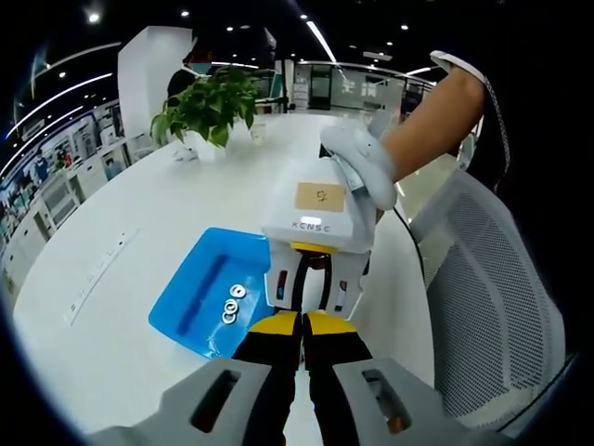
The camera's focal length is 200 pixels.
the container at (x=200, y=297) camera depth:
22.9 cm
the spot at (x=221, y=242) distance from viewpoint:
27.6 cm
viewer distance to the spot at (x=194, y=152):
64.7 cm
distance camera to the spot at (x=176, y=113):
45.4 cm
distance the spot at (x=329, y=294) to the container at (x=200, y=297):
18.0 cm
farther from viewpoint the spot at (x=228, y=183) vs the spot at (x=329, y=294):
The spot at (x=228, y=183)
